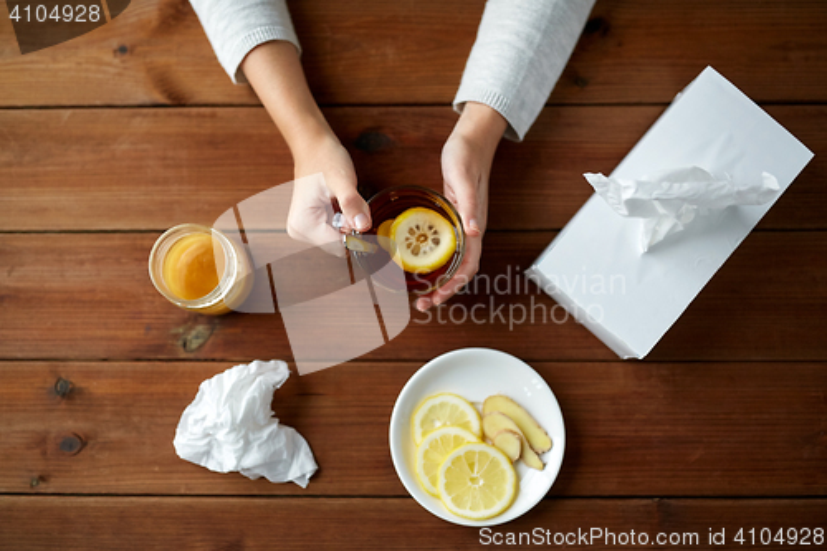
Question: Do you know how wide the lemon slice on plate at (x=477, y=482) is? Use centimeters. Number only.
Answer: 6.6

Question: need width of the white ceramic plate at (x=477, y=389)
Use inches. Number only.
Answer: 6.1

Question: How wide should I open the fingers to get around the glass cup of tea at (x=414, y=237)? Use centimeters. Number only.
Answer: 8.8

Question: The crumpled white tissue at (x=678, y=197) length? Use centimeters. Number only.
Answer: 14.2

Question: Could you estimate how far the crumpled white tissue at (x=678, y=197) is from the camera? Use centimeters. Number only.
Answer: 52.4

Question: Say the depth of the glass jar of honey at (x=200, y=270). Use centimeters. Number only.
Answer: 57.8

